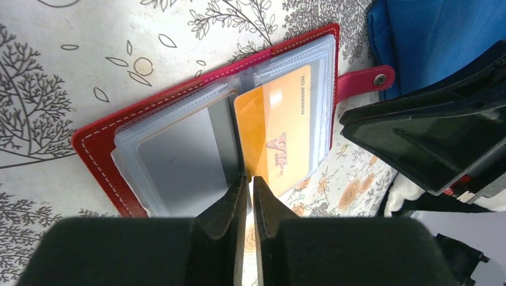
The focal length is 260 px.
Looking at the gripper, you'd find the tan-yellow card near (277, 134) off to the right in this shot.
The displacement taking the tan-yellow card near (277, 134) to the grey card near (178, 158), expressed in the camera's left/right, up/down and forward/back, is 5cm left, 1cm down and 4cm back.
